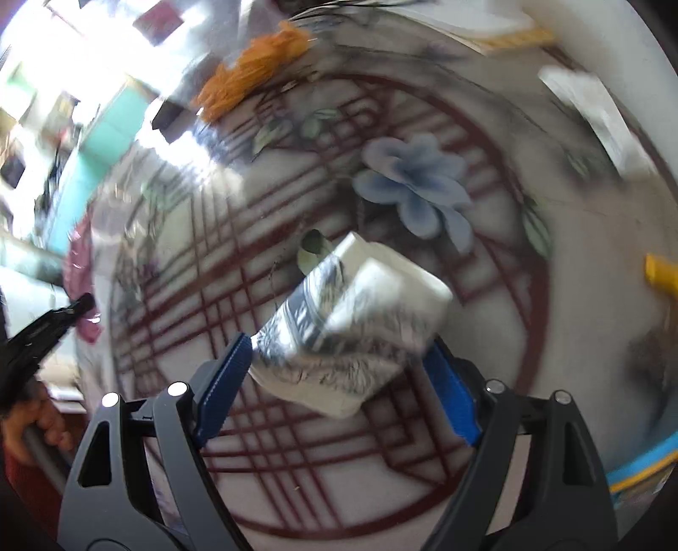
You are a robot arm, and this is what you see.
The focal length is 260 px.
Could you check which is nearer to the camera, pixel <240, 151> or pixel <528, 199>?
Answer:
pixel <528, 199>
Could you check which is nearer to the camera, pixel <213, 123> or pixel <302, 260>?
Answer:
pixel <302, 260>
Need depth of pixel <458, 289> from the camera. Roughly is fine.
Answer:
129 mm
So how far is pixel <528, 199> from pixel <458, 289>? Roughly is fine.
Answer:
75 mm
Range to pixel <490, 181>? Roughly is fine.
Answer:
136 mm
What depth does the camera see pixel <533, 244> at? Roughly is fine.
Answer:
119 mm
